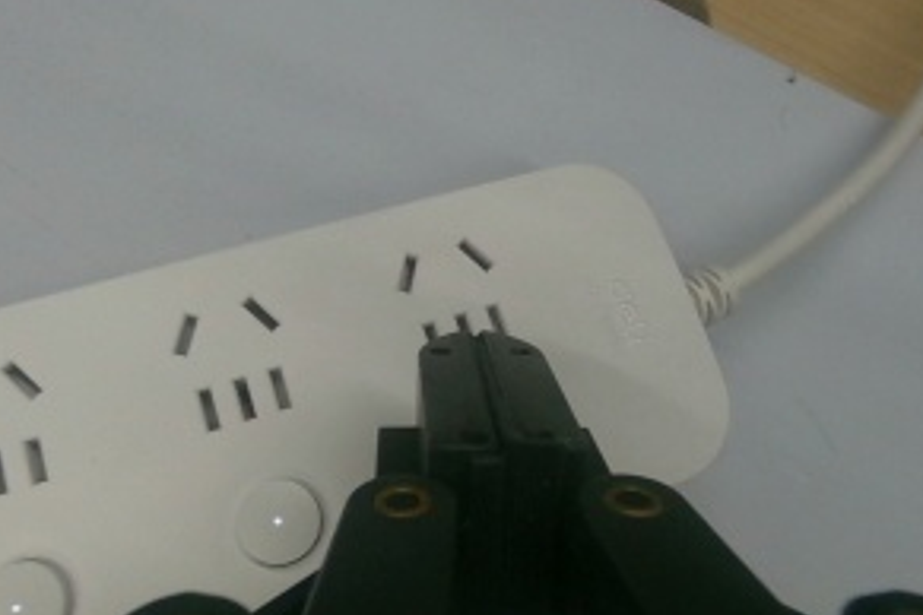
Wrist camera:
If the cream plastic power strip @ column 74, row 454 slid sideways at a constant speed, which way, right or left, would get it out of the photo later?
Right

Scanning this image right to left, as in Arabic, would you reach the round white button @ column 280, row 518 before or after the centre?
After

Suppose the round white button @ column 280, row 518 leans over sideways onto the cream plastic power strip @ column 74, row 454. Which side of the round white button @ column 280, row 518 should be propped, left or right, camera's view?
Left

